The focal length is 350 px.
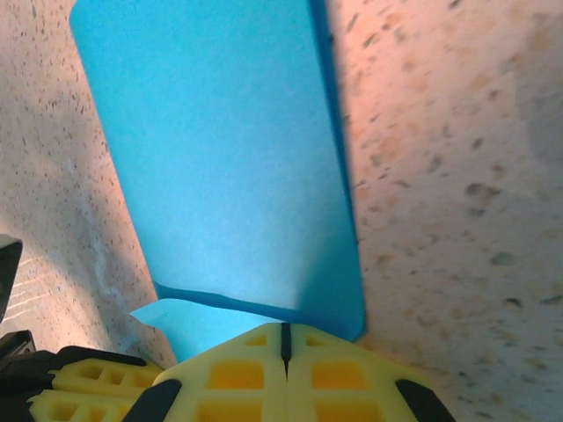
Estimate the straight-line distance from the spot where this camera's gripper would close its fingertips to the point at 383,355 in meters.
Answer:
0.03

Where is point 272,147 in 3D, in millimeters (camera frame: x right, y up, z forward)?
(-3, 17, 85)

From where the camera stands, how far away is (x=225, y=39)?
8.5 cm

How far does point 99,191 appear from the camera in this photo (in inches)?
6.21

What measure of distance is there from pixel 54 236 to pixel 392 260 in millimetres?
226

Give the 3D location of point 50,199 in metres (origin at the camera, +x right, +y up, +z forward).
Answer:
(-0.139, 0.009, 0.204)

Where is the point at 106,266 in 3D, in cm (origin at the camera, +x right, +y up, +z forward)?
(-9.2, -2.7, 17.8)

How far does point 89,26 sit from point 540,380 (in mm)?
165

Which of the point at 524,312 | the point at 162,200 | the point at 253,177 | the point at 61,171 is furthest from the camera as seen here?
the point at 61,171

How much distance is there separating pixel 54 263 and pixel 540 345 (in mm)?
268

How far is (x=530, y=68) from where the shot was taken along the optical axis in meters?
0.05

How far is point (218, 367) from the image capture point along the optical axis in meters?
0.07

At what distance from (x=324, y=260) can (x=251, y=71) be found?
49 mm

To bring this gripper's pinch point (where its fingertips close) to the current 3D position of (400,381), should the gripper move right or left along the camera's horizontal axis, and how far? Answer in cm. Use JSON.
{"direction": "right", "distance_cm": 2.0}

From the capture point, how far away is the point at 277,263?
95 millimetres

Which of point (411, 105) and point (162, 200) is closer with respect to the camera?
point (411, 105)

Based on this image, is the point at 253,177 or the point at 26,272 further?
the point at 26,272

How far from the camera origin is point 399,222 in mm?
71

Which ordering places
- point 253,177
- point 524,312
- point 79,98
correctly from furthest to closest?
point 79,98
point 253,177
point 524,312

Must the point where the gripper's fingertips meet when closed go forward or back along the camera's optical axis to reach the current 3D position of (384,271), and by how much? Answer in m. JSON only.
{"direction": "back", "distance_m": 0.017}

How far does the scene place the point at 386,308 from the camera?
0.256 ft

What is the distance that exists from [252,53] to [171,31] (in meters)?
0.03

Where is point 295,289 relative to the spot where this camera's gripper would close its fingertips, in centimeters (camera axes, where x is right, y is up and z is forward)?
(0.2, 1.4, 0.0)

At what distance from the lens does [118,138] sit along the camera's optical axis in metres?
0.13

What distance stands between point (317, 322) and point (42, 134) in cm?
18.3

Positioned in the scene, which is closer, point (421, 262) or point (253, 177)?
point (421, 262)

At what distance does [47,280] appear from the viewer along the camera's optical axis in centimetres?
25.9
